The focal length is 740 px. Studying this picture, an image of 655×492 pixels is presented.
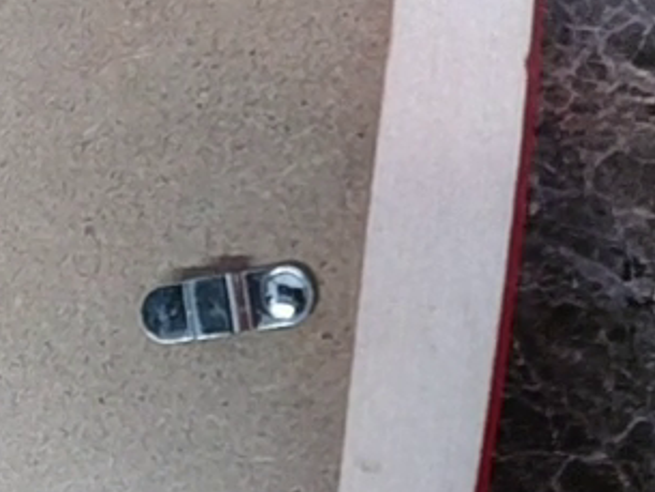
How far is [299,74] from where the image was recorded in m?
0.105

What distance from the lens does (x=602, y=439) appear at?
0.091m

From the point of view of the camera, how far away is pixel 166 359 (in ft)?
0.358

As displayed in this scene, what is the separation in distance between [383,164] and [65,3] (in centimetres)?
6.7

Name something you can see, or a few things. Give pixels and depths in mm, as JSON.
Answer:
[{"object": "rail", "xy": [452, 177], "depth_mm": 88}]

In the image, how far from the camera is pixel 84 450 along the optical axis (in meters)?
0.113

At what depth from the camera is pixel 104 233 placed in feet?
0.373

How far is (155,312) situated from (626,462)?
0.233 ft

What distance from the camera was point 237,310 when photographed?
10.5 cm

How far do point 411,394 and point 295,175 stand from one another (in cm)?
3.6

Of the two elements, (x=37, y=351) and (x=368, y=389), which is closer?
(x=368, y=389)

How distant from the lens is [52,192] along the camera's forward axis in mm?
117

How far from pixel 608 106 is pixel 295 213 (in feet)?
0.150

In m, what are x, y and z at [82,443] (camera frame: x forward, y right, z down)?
(0.113, -0.040, 0.032)

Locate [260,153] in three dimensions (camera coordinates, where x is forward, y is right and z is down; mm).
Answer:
(107, -10, -13)

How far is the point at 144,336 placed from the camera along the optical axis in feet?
0.363

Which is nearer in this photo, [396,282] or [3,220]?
[396,282]
